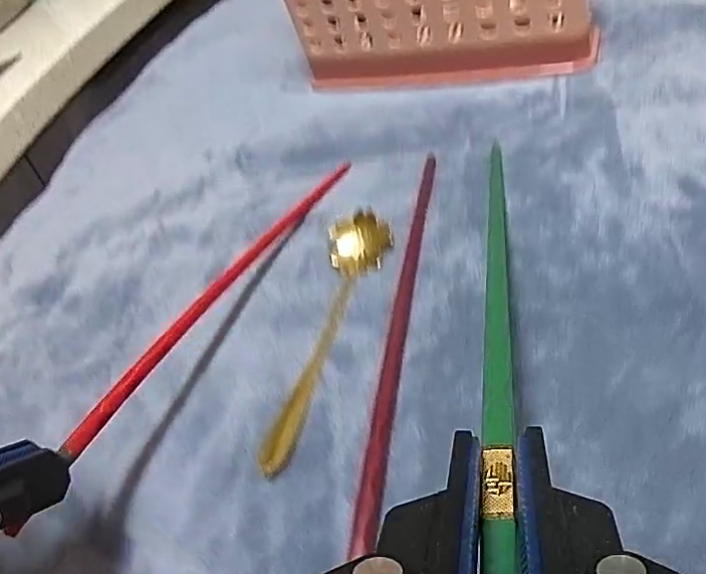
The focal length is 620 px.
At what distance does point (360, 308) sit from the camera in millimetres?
253

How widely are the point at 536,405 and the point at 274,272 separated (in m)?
0.14

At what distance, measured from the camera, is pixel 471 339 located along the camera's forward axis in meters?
0.22

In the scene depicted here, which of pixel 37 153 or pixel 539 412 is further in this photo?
pixel 37 153

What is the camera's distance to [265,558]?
0.20m

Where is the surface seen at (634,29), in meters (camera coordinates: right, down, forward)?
(0.163, -0.159, 0.328)

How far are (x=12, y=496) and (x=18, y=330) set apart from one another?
7.21 inches

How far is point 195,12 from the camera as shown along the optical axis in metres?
0.70

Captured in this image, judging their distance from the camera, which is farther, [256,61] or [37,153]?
[37,153]

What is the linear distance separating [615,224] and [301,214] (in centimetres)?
14.8

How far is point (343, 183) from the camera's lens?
1.021ft

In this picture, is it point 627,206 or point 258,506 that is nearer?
point 258,506

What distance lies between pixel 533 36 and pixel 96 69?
1.475 ft

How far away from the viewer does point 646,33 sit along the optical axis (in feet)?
1.05

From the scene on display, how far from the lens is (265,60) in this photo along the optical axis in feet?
1.50

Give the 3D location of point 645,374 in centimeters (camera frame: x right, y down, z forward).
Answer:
(9.6, 2.9, 18.8)

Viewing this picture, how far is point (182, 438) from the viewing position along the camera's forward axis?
9.47 inches
